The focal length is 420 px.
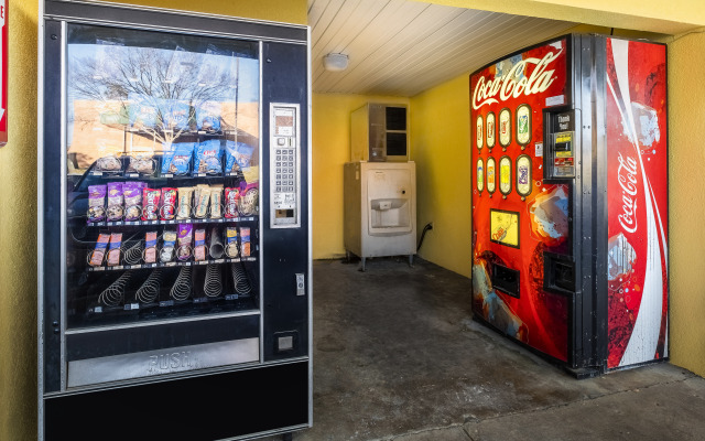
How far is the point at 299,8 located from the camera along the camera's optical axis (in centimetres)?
272

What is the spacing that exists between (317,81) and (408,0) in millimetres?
2678

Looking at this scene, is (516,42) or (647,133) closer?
(647,133)

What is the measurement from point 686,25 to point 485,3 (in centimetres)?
132

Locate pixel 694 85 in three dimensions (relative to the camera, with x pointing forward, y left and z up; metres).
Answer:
(2.53, -2.07, 0.81)

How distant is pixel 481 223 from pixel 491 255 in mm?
282

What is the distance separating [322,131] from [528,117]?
3.83 metres

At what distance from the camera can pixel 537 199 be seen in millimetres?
2762

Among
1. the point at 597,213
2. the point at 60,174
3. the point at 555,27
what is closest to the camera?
the point at 60,174

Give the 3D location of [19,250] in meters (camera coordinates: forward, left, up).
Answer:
(1.69, 1.34, -0.12)

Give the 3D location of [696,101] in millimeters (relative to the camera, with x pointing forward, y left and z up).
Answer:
(2529, -2076, 714)

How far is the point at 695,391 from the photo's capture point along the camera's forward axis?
7.89 feet

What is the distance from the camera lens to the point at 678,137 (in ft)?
8.72

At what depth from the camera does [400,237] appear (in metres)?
5.72

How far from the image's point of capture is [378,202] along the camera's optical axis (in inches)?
220

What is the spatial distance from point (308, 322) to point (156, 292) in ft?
2.44

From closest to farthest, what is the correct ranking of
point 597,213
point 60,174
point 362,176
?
1. point 60,174
2. point 597,213
3. point 362,176

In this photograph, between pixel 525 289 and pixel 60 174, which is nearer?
pixel 60 174

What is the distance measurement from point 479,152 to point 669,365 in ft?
6.35

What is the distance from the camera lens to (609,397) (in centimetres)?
237

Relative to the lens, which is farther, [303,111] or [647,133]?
[647,133]

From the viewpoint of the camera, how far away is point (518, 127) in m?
2.89

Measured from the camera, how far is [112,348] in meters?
1.70
